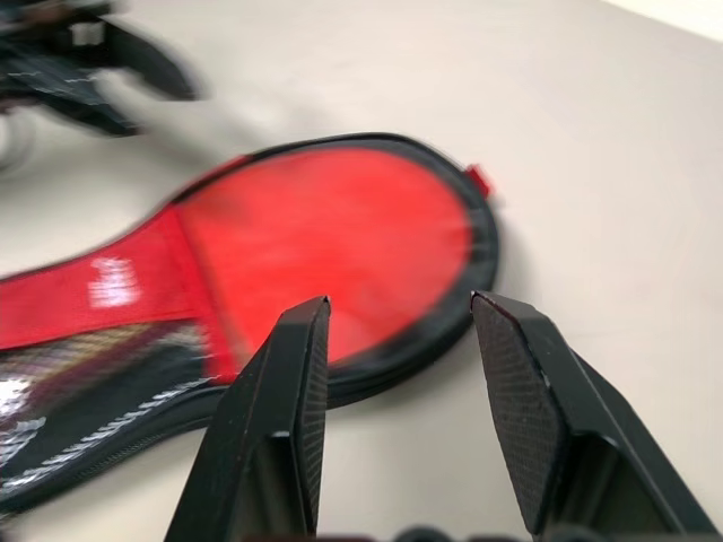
Operator: Which is closer to the camera if you compare the spot at (105, 315) and the spot at (220, 193)? Reply in plain English.
Robot: Checking the spot at (105, 315) against the spot at (220, 193), the one with less depth is the spot at (105, 315).
Operator: In terms of depth, which comes first from the camera: the spot at (499, 271) or the spot at (524, 505)? Reply in plain English.
Robot: The spot at (499, 271) and the spot at (524, 505) differ in depth, and the closer of them is the spot at (524, 505).
Operator: Tell me the distance between the spot at (624, 422) and the spot at (548, 376). Reply in plain English.
Robot: Straight-line distance, the spot at (624, 422) to the spot at (548, 376): 1 cm.
